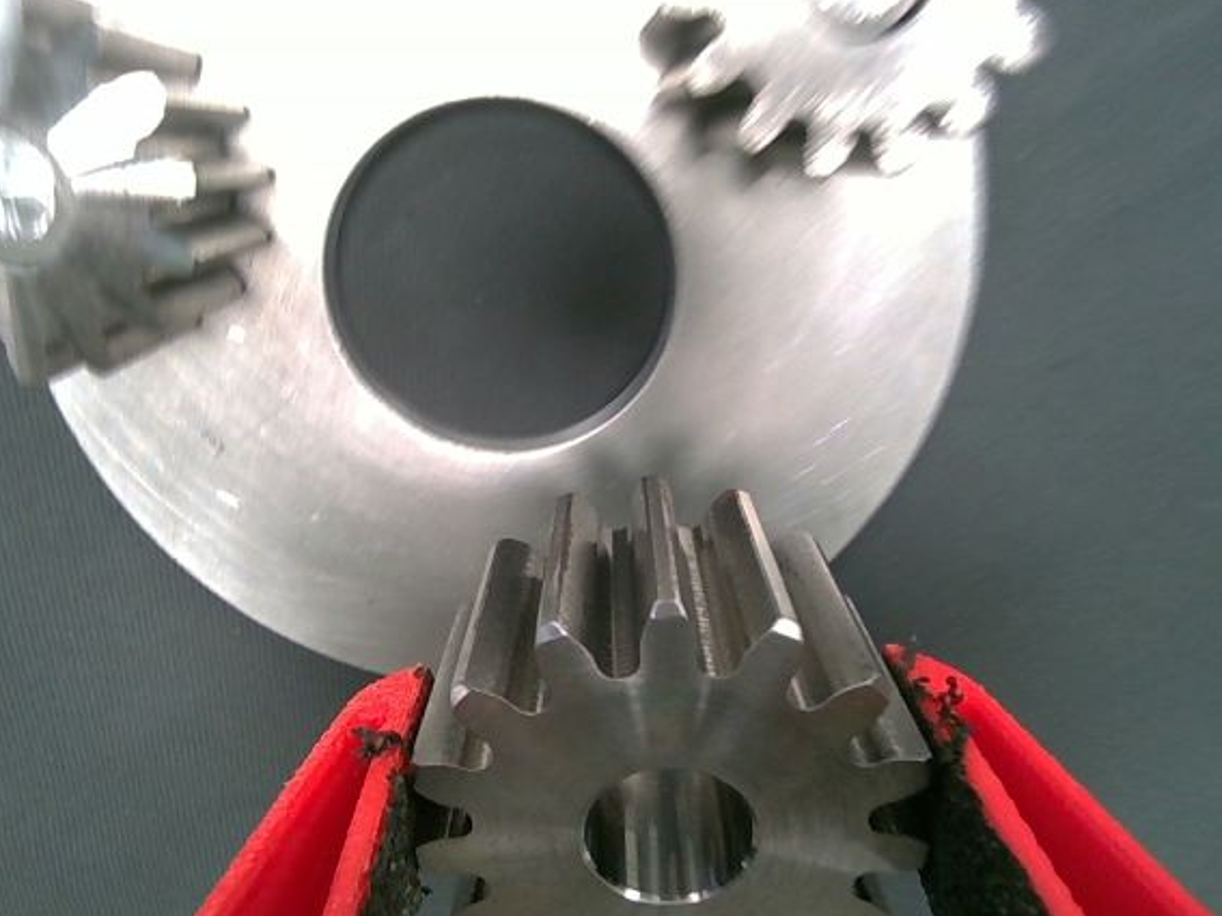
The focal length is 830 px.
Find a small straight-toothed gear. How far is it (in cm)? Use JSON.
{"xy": [669, 736], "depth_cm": 7.4}
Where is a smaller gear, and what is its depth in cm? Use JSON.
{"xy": [876, 50], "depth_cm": 9.2}
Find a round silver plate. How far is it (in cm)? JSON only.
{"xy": [320, 509], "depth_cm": 12.8}
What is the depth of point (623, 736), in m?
0.074
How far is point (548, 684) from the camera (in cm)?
7.3
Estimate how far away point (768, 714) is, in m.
0.073
